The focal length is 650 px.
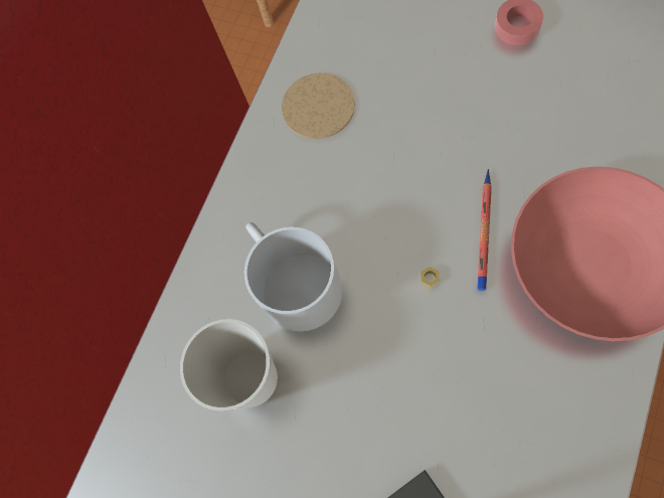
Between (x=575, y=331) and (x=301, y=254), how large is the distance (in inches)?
11.97

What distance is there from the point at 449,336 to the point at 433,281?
0.203ft

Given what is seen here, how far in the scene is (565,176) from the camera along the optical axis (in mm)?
691

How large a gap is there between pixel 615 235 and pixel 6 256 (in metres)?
0.807

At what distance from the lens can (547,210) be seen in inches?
27.86

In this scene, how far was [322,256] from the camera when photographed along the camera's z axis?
72.1 cm

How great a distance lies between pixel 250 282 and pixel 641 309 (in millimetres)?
404

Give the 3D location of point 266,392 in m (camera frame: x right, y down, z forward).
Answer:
(-0.065, 0.143, 0.647)

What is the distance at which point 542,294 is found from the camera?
0.680m

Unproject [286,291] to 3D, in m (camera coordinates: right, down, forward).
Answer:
(-0.051, 0.047, 0.730)

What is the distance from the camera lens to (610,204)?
0.707 meters

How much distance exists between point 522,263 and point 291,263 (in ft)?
0.834

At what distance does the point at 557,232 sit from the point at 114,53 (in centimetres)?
72.4

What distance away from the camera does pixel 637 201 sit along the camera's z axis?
27.32 inches

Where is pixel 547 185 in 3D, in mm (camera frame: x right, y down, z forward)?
(230, -68, 690)

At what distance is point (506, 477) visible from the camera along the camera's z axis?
643mm

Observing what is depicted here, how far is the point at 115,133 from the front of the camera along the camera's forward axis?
3.572ft

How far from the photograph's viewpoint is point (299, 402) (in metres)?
0.692
